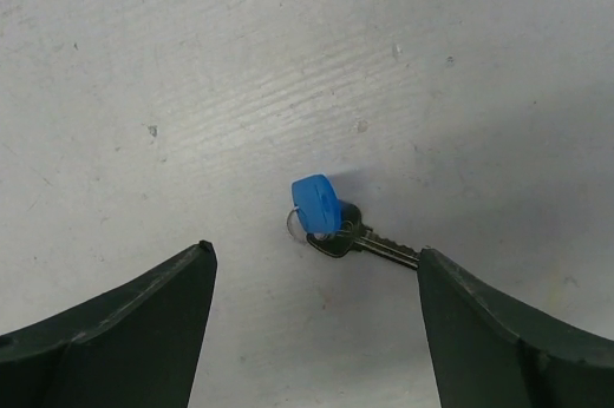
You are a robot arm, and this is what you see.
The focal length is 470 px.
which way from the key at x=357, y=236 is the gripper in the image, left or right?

left

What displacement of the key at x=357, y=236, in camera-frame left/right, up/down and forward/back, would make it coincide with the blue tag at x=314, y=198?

left by 18 mm, then up by 16 mm, then back by 28 mm

